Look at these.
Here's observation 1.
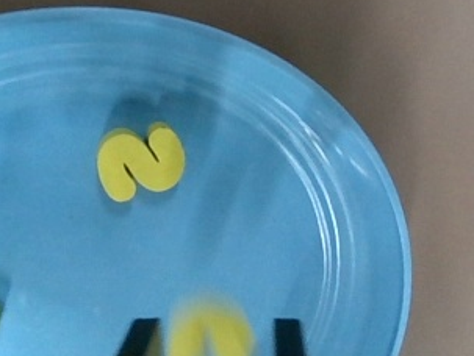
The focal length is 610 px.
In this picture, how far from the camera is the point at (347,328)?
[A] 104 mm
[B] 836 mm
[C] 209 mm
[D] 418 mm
C
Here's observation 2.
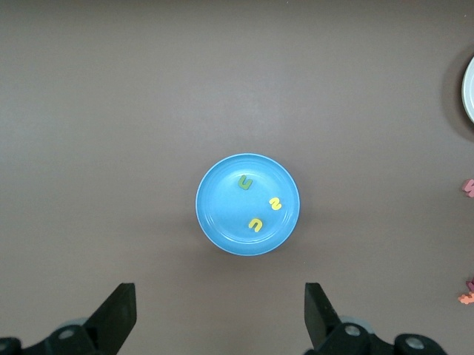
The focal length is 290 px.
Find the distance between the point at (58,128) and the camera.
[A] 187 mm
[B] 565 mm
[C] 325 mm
B
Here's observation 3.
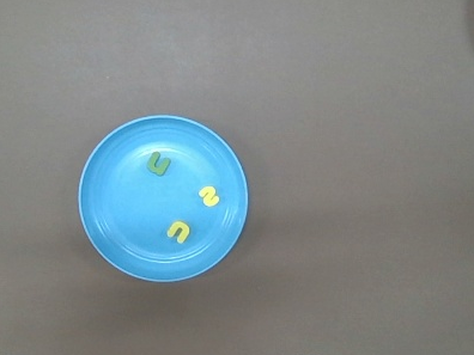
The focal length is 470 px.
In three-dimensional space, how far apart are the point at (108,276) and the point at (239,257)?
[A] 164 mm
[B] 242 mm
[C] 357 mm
A
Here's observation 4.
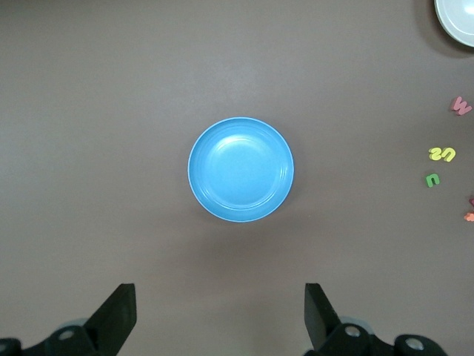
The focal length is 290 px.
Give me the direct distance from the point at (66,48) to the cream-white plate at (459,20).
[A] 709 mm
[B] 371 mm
A
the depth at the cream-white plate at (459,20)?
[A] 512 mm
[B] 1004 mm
A
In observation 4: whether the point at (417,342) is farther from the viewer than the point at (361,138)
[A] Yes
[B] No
B
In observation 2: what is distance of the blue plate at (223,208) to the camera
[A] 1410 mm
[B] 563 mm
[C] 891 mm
B
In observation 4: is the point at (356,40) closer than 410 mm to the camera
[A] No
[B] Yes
A
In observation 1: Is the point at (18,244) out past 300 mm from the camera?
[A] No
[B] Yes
A
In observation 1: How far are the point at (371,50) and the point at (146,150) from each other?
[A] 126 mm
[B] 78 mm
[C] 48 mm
B
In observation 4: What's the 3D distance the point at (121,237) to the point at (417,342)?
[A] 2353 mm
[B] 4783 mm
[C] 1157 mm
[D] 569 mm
D
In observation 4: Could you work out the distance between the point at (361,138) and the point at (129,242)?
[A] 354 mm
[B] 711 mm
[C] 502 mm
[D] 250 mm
C
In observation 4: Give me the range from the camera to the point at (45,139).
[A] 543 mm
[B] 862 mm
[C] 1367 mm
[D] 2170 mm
A
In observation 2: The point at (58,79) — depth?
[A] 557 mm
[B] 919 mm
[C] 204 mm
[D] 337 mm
A
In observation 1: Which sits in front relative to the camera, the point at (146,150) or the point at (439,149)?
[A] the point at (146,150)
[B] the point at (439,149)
A
